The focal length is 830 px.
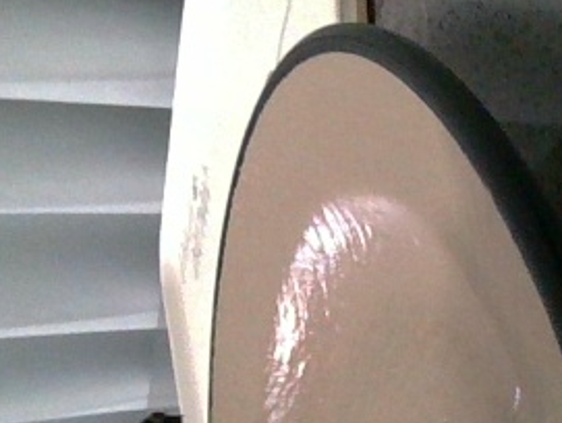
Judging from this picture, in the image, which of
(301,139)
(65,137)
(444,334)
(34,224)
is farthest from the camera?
(34,224)

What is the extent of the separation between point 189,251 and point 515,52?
1.403ft

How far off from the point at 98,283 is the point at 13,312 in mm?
75

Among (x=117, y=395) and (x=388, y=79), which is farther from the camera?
(x=117, y=395)

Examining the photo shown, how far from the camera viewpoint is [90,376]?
866 millimetres

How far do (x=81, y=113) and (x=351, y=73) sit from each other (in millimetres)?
537

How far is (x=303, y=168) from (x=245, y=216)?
0.035 m

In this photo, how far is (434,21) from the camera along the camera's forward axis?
0.221 m

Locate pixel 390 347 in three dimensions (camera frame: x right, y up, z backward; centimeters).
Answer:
(2.6, -3.2, -19.1)

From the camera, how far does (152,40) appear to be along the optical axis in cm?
59.4

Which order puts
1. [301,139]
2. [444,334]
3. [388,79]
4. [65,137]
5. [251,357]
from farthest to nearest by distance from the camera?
[65,137]
[251,357]
[301,139]
[444,334]
[388,79]

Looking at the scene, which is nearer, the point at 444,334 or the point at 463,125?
the point at 463,125

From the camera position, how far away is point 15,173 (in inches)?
25.75

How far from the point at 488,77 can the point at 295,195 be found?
55mm

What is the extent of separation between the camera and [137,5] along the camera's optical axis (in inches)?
23.22

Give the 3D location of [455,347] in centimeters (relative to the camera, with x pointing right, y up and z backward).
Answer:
(3.5, -2.7, -16.3)

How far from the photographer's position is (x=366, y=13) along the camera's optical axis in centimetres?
26.3

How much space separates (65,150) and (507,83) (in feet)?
1.713

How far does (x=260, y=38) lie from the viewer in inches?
15.45

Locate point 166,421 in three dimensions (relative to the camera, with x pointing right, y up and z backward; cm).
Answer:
(-1.3, -2.4, -9.6)

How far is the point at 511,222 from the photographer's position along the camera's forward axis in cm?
8.9

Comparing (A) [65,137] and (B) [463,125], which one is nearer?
(B) [463,125]

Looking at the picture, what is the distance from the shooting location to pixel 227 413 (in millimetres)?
262
